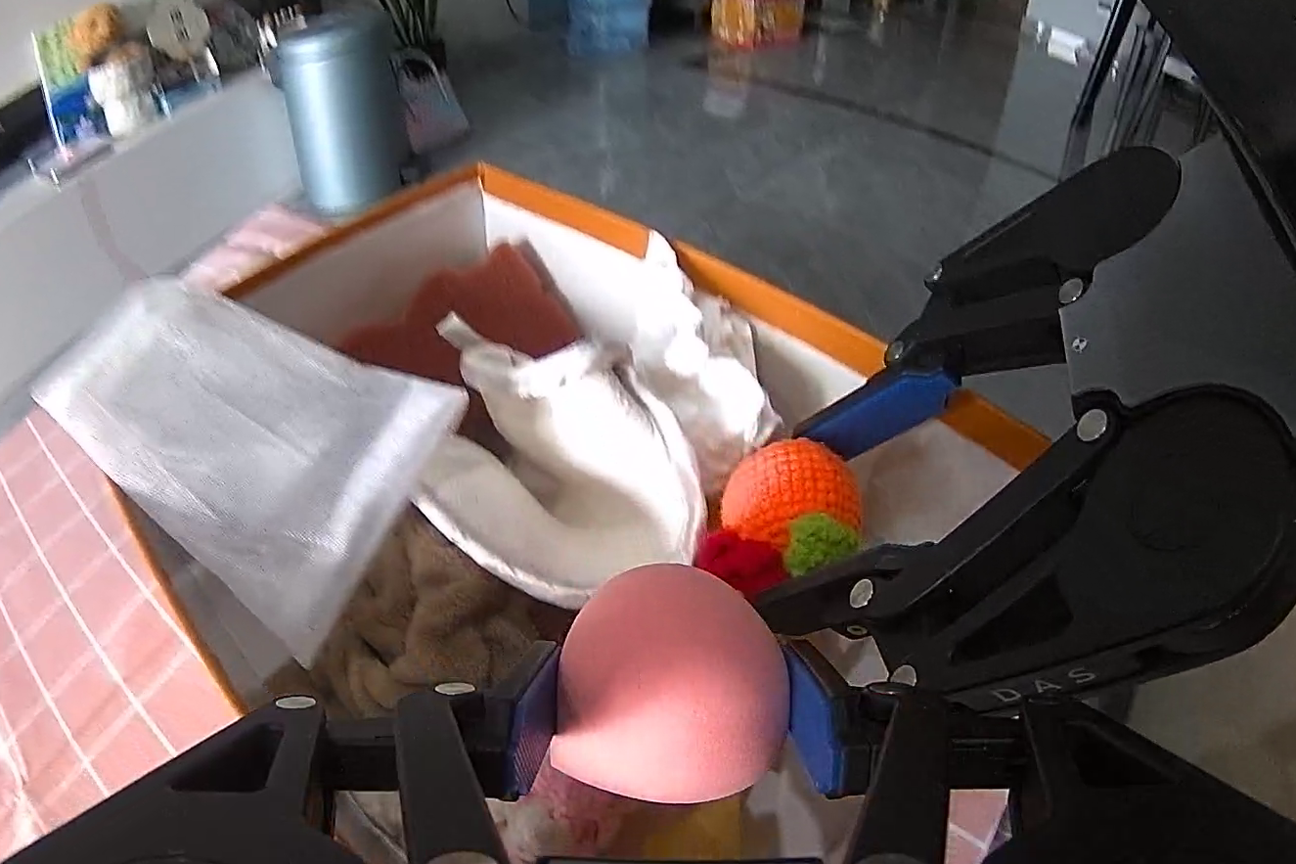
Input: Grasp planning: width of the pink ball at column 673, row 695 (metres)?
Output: Roughly 0.041 metres.
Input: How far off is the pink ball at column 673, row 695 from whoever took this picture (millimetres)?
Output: Maybe 122 millimetres.
